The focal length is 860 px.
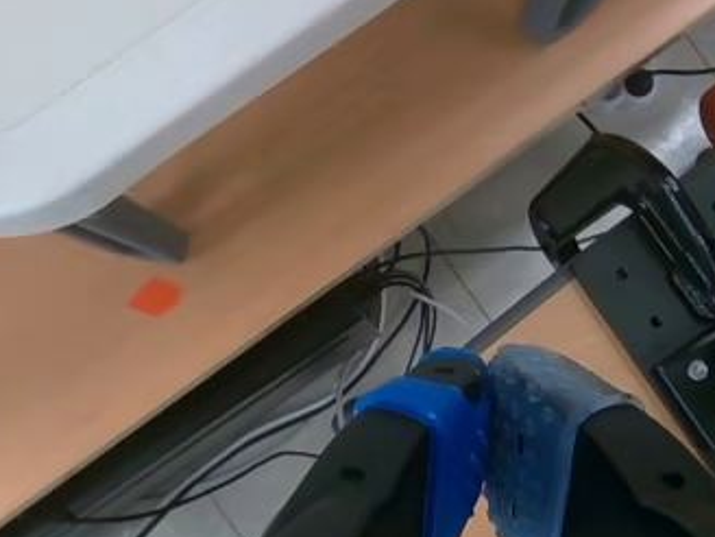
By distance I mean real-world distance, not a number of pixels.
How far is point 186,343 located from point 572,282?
20.8 centimetres

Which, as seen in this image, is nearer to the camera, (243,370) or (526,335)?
(526,335)

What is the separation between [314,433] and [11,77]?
95.5 cm

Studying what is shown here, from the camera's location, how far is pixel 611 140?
431mm

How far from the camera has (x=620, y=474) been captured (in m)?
0.090

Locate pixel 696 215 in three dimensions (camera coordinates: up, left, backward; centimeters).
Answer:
(2.6, -16.3, -40.7)

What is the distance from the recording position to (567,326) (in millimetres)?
443

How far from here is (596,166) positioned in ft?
1.509

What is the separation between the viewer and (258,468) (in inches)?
46.07

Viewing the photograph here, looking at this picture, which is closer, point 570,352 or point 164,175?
point 570,352

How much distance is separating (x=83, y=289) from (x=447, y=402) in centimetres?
39.5

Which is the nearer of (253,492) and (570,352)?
(570,352)

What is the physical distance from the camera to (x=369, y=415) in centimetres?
10.6

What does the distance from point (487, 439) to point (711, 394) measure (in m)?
0.328

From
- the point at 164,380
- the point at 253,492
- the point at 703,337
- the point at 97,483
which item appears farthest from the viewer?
the point at 253,492

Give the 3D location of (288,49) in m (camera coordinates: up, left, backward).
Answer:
(0.061, 0.019, -0.251)

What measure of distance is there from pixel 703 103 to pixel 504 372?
1.429 feet

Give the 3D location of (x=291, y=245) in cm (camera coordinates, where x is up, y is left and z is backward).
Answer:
(1.1, 3.5, -46.9)

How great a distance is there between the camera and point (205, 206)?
1.553 ft

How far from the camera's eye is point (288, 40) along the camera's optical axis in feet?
0.813

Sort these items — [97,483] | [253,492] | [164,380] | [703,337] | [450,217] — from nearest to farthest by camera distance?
[703,337]
[164,380]
[97,483]
[450,217]
[253,492]

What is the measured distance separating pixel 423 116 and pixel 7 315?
0.249m

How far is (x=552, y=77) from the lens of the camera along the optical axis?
0.470 meters
